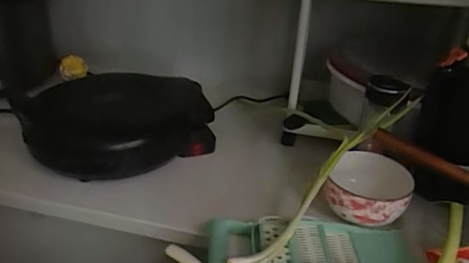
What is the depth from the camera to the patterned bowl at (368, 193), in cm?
66.4
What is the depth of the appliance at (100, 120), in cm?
76.9
